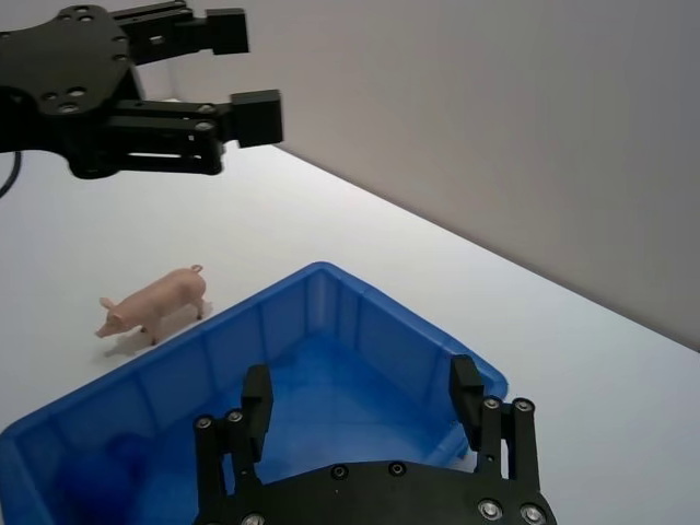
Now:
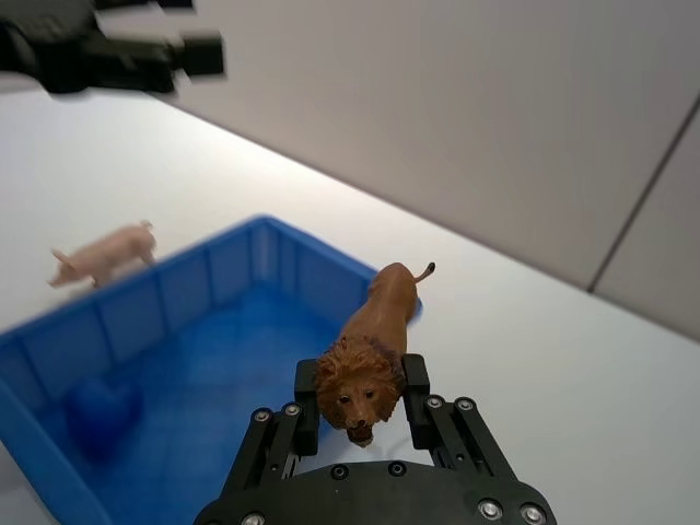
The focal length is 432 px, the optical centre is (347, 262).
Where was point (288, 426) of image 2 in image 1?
on the gripper
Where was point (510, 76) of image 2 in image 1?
[614, 96]
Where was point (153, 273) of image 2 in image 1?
[200, 335]
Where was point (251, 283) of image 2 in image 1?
[307, 335]
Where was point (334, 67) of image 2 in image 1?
[402, 88]
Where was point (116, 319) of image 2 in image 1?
[159, 385]
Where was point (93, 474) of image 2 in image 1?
out of view
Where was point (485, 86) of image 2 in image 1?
[581, 109]
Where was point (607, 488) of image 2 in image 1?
out of view
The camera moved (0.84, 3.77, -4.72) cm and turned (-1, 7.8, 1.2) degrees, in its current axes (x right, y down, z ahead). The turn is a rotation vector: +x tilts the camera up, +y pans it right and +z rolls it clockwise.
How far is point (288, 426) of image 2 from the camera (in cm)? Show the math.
In image 1: it moves with the camera, so can't triangulate
Estimated depth ≈ 14.0 cm
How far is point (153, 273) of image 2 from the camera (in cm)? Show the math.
In image 1: (200, 335)
Lens distortion: small
Corrected for the turn = (200, 335) rotated by (1, -7.8, -1.2) degrees = (133, 335)
Shift in y = 335 - 273 = 62 px
Pixels from centre = 335 - 262 = 73 px
Depth = (focal length · move down - pixels from centre · move ahead) / shift = (432 · 3.77 - 73 · (-4.72)) / 62 = (1628.64 - (-344.56)) / 62 = 1973.2 / 62 = 31.8 cm
